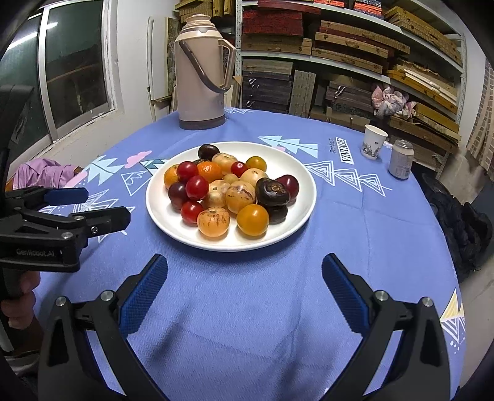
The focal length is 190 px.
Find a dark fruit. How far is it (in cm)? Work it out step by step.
Position in the image: (271, 192)
Edge pixels: (255, 188), (289, 199)
Span in pixels = √((289 - 255)² + (199 - 188)²) = 36 px
True span ≈ 4.7 cm
Distance from the camera = focal length × true span / span in pixels = 190 × 4.7 / 36 = 24.8 cm
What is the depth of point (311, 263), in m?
0.215
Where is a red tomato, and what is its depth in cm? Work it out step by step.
Position in the image: (191, 209)
Edge pixels: (185, 222), (196, 201)
Span in pixels = √((196 - 185)² + (222 - 201)²) = 24 px
True span ≈ 3.1 cm
Distance from the camera = focal length × true span / span in pixels = 190 × 3.1 / 24 = 24.5 cm
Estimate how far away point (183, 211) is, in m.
0.238
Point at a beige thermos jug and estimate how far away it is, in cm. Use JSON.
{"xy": [203, 82], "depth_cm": 44.2}
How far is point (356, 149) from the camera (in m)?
0.481
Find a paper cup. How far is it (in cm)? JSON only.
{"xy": [374, 137], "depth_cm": 39.9}
